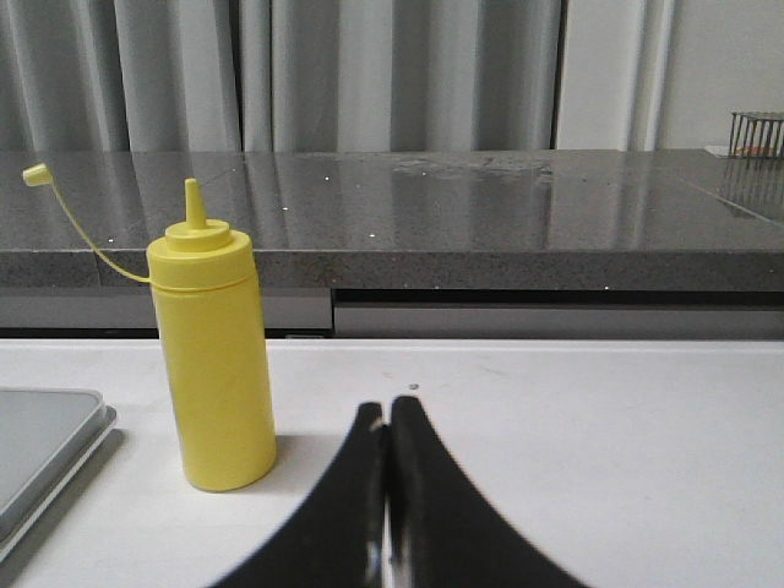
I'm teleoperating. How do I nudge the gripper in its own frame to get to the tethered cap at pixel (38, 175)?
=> Left: 18.3 cm, up: 1.1 cm, forward: 21.1 cm
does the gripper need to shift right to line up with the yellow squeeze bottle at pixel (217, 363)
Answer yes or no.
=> No
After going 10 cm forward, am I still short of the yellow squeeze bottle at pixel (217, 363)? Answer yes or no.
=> Yes
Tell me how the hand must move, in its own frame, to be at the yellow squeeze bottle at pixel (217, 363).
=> Left: 10.8 cm, down: 10.4 cm, forward: 22.5 cm
